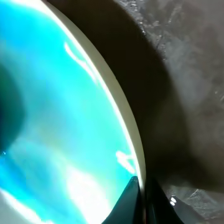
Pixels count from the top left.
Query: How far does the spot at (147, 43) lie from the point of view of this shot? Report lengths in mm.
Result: about 80 millimetres
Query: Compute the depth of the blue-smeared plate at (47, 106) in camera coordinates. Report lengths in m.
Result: about 0.12 metres
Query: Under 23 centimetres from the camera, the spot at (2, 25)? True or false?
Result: true
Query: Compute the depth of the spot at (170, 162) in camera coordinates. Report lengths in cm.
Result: about 9 centimetres
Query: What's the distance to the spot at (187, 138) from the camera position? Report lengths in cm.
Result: about 8 centimetres
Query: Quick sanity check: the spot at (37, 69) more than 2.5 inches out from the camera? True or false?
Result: true
